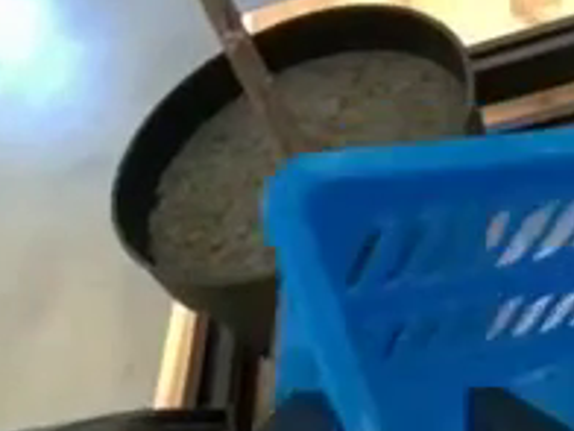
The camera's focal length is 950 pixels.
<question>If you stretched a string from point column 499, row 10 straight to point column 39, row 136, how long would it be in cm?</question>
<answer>197.3 centimeters.</answer>
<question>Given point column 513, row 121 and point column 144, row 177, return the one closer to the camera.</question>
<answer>Point column 144, row 177.</answer>
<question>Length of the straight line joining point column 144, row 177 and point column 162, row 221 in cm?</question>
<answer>2.2 centimeters.</answer>
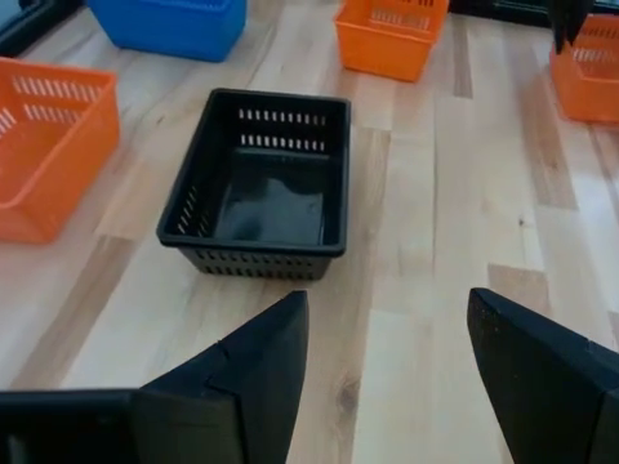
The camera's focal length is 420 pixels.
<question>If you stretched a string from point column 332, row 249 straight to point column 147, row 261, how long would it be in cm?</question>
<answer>14.6 centimeters.</answer>
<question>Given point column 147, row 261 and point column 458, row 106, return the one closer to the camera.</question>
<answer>Point column 147, row 261.</answer>
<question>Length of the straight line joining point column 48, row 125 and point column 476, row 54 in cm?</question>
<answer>48.1 centimeters.</answer>
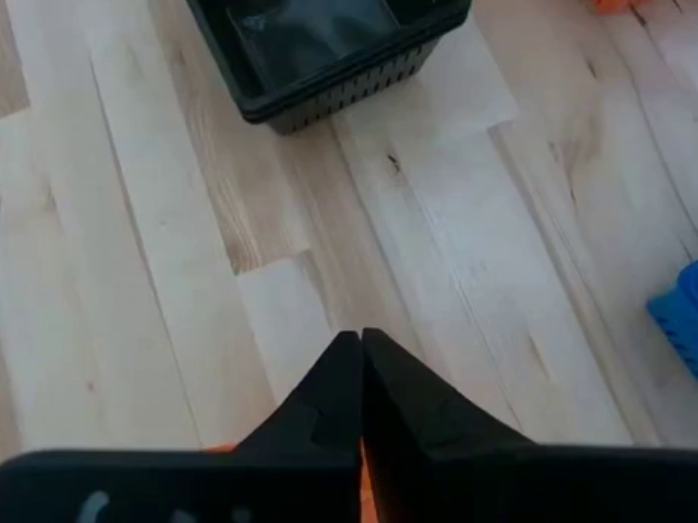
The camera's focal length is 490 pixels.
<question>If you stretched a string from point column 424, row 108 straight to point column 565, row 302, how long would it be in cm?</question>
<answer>12.8 centimeters.</answer>
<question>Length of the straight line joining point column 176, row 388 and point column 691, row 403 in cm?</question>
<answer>25.4 centimeters.</answer>
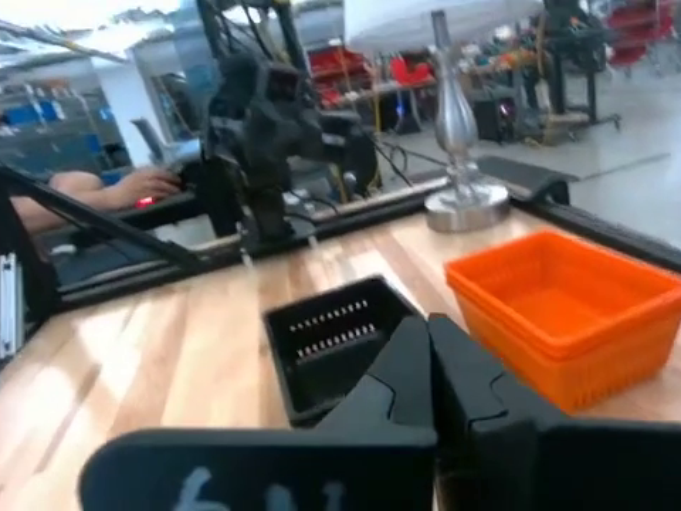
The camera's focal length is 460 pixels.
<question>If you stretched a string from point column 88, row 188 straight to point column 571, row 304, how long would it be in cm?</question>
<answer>146.8 centimeters.</answer>
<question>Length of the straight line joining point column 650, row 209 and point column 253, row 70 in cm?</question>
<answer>292.8 centimeters.</answer>
